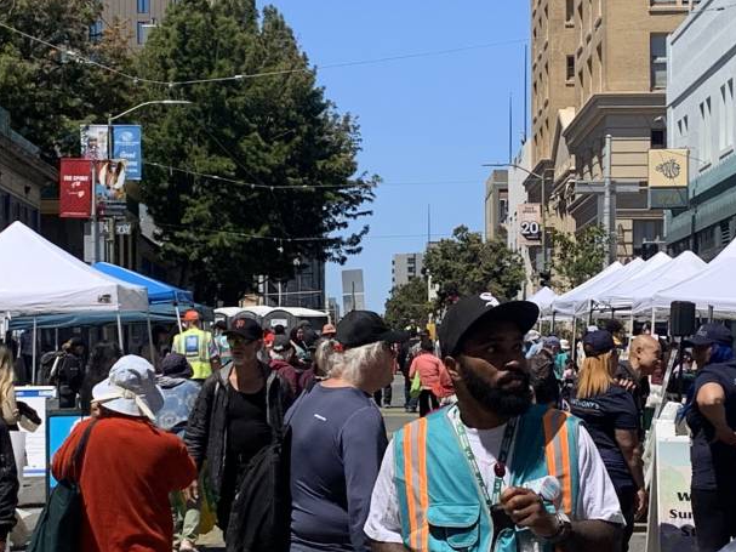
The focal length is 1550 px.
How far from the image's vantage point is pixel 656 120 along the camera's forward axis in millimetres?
61400

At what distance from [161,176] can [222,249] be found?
332cm

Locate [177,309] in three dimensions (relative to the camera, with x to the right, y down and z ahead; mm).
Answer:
(-3158, 566, 25768)

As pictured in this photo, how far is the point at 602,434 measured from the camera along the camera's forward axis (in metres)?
9.62

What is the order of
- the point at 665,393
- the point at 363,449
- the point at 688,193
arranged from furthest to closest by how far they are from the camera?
the point at 688,193 > the point at 665,393 > the point at 363,449

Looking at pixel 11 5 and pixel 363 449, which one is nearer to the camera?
pixel 363 449

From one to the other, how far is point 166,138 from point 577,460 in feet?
167

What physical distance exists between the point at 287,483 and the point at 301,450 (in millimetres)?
149

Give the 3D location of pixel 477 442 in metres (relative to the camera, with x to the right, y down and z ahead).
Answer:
(0.28, 0.43, 3.97)

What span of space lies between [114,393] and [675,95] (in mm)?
46176

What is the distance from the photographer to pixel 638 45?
61.3m

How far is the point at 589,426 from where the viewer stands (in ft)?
31.6

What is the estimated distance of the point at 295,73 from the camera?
55.7 metres

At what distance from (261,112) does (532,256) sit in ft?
89.8

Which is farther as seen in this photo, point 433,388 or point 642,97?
point 642,97

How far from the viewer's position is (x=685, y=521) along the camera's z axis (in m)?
10.6

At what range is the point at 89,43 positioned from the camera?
182ft

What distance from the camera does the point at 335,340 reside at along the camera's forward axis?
21.7 feet

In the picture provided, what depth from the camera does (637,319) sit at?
108 feet

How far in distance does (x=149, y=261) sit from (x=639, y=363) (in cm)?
6660

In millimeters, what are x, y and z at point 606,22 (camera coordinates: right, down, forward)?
(9523, -10094, 61776)

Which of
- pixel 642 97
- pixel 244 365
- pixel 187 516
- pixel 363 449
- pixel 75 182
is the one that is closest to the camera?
pixel 363 449

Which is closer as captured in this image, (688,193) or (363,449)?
(363,449)
